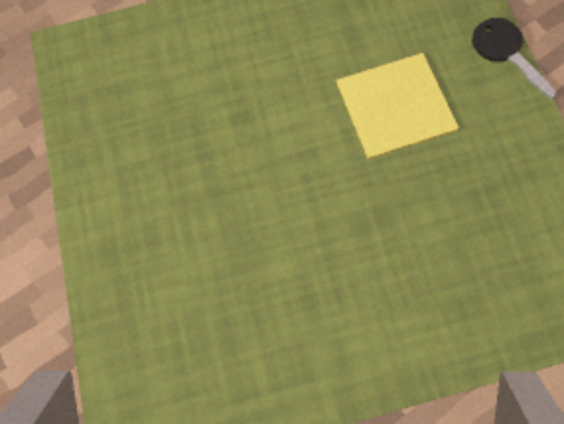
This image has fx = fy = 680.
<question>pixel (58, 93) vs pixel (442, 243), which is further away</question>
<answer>Looks like pixel (58, 93).</answer>
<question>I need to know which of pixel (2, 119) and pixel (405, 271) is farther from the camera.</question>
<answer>Pixel (2, 119) lies farther out.</answer>
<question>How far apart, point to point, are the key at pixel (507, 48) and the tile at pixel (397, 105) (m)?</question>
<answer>Just about 0.071 m.</answer>
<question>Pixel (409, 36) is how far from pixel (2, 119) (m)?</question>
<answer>The distance is about 0.236 m.</answer>
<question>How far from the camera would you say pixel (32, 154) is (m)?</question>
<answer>I'd say 0.381 m.</answer>
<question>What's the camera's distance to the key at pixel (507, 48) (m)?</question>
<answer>I'd estimate 0.375 m.</answer>
